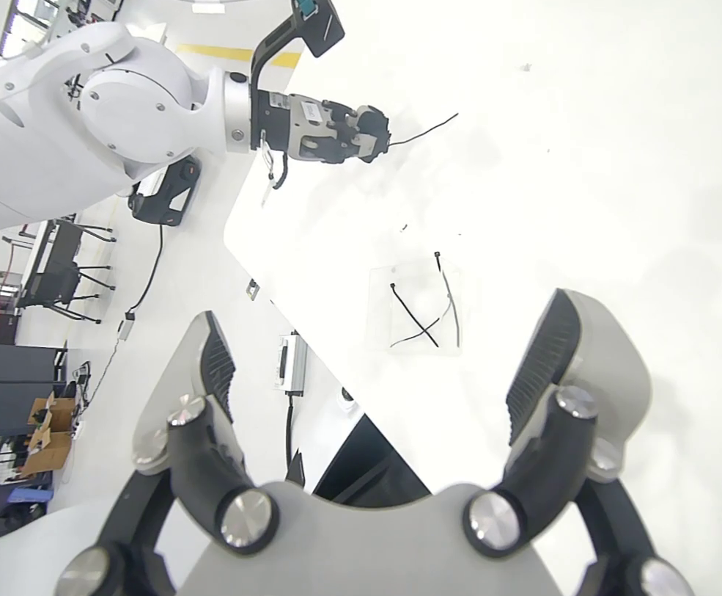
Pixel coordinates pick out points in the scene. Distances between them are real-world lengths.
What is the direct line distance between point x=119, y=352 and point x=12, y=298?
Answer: 2.04 meters
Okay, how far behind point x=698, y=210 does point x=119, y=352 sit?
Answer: 3.24 meters
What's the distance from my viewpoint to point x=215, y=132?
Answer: 0.32 meters
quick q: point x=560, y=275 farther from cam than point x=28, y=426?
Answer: no
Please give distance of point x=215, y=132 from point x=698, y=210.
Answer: 0.41 meters
